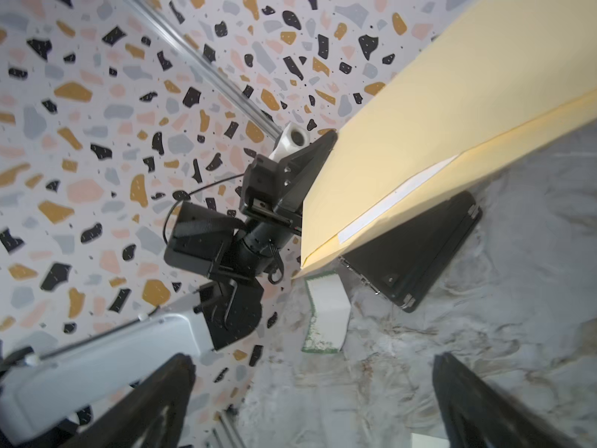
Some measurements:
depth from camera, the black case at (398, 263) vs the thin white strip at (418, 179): farther
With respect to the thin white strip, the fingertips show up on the left side of the frame.
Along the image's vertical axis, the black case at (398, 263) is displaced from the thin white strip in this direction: down.
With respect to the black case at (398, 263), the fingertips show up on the left side of the frame.
